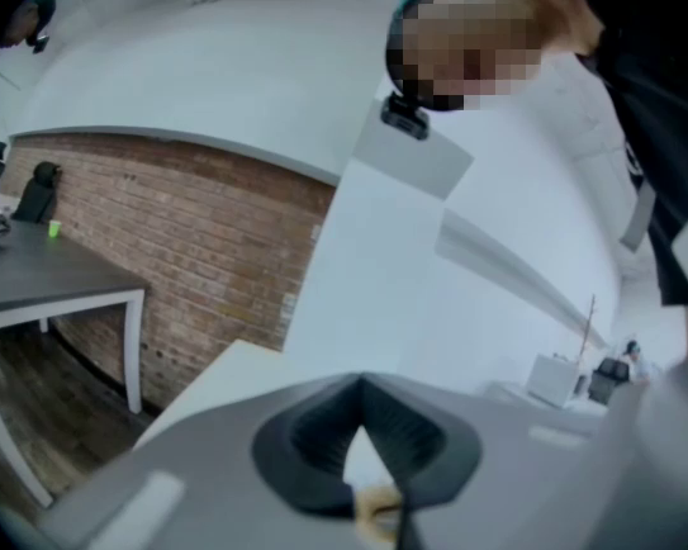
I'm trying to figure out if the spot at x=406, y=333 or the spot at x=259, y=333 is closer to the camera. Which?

The spot at x=406, y=333

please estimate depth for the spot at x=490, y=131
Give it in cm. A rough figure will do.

~77 cm

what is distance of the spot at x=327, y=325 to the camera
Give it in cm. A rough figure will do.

~60 cm

